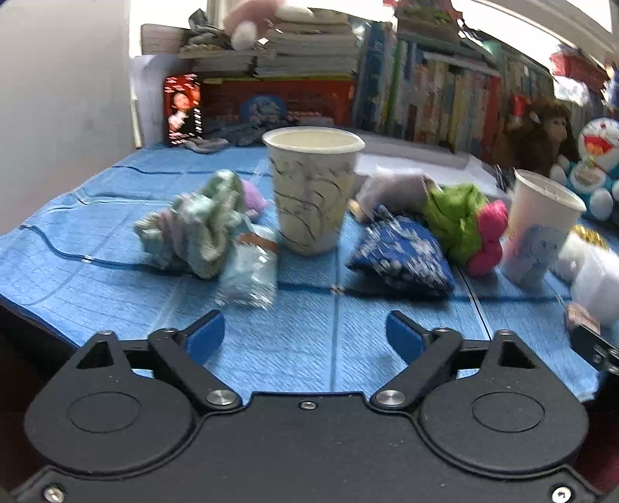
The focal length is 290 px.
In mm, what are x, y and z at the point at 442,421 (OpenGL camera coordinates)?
(28, -37, -48)

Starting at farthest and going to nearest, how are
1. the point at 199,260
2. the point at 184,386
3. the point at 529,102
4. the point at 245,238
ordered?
the point at 529,102
the point at 245,238
the point at 199,260
the point at 184,386

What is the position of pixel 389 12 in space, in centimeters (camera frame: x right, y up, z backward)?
(20.9, 59.4, -54.0)

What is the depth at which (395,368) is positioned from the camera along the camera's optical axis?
0.486ft

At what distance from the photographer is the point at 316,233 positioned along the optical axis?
0.751ft

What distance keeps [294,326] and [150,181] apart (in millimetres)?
315

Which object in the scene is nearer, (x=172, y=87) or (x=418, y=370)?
(x=418, y=370)

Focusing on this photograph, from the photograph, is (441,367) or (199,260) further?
(199,260)

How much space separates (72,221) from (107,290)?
160mm

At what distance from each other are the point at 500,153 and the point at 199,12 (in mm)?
839

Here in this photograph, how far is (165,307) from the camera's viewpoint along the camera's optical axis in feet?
0.578

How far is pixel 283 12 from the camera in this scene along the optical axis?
47.1 cm

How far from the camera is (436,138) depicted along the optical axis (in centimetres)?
63.1

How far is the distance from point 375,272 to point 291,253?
7.4 cm

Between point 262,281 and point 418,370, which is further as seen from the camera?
point 262,281

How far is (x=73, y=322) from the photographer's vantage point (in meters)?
0.149

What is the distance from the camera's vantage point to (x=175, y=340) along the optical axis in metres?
0.091

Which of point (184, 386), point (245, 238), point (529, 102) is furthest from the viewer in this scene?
point (529, 102)

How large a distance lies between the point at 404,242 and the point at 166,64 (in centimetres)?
60.7

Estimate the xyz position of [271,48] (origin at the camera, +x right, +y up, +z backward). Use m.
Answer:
(-0.076, 0.409, -0.501)

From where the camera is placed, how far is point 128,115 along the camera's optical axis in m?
0.419

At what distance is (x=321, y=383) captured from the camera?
0.141 metres

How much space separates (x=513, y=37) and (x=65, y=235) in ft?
3.803
